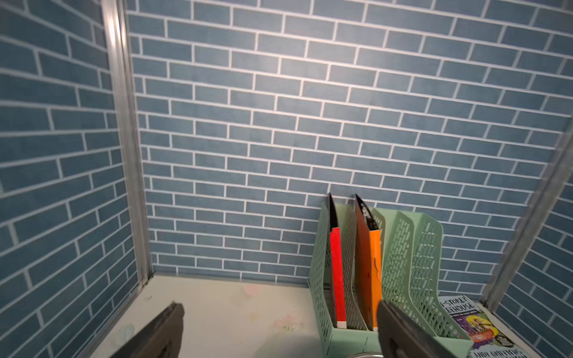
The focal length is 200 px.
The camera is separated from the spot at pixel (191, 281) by 64 cm.
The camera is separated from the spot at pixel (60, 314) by 41 cm.
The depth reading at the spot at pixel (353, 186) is 61 cm.
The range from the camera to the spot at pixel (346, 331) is 44 cm.
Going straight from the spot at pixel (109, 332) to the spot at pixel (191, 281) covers 21 cm.
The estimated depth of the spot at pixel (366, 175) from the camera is 60 cm.
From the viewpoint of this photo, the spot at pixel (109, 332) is 47 cm away.
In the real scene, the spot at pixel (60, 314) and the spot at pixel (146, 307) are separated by 17 cm, point to point.
